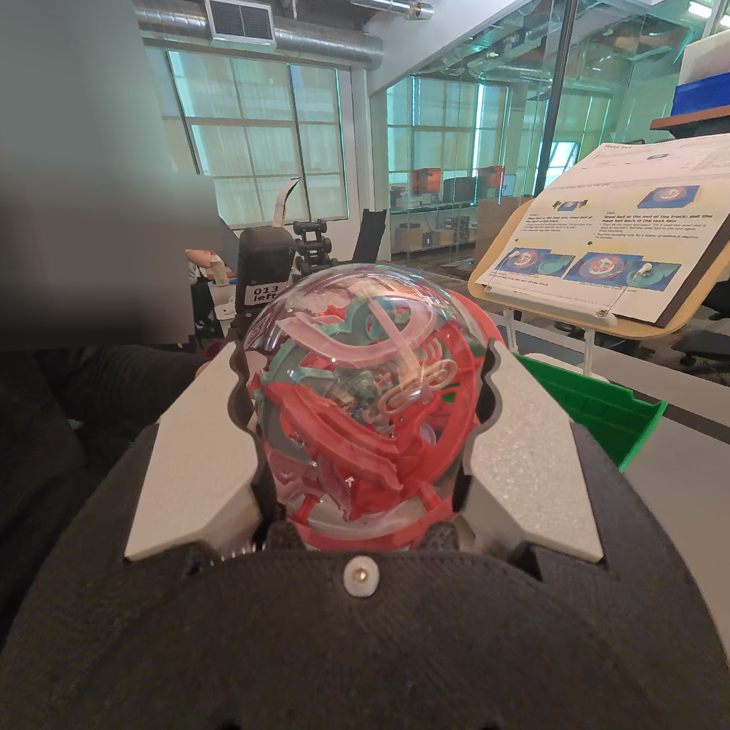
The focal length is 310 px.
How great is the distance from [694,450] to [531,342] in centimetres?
38.3

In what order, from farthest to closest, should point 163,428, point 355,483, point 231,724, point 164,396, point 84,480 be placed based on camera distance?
1. point 164,396
2. point 84,480
3. point 355,483
4. point 163,428
5. point 231,724

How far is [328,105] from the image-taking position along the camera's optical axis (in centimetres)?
478.8

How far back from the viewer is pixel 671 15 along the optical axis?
9.060ft

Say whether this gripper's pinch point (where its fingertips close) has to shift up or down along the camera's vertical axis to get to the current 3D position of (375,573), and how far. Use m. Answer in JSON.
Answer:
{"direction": "down", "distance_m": 0.050}

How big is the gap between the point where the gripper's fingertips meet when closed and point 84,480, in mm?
369

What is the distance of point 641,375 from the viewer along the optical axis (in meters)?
0.600

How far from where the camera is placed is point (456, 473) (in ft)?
0.448

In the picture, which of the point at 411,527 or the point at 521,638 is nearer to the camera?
the point at 521,638

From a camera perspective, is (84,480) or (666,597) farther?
(84,480)

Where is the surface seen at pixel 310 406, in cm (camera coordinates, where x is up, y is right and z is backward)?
(-1.8, -2.3, -13.0)

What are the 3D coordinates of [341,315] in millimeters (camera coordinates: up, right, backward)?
(24, -11, -148)

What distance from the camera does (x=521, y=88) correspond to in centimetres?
450.4

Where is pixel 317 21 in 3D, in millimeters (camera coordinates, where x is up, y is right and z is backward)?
(4568, -635, -4077)

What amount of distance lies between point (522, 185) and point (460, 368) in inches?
232.95

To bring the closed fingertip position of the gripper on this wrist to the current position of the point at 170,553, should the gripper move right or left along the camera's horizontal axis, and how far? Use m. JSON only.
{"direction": "left", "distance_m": 0.036}

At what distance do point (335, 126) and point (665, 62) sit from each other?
13.230ft

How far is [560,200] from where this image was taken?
1.842ft

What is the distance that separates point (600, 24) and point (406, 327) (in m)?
4.935

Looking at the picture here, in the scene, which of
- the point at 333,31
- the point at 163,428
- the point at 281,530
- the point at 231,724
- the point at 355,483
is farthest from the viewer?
the point at 333,31

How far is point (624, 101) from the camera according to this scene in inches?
130.09

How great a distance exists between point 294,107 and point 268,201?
1368 millimetres

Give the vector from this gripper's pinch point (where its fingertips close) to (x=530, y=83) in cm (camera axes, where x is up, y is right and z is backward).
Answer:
(391.7, 231.4, -411.9)

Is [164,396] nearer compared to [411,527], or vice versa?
[411,527]

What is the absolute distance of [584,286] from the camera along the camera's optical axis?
468mm

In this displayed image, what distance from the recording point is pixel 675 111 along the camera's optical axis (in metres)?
1.256

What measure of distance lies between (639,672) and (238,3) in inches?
204.43
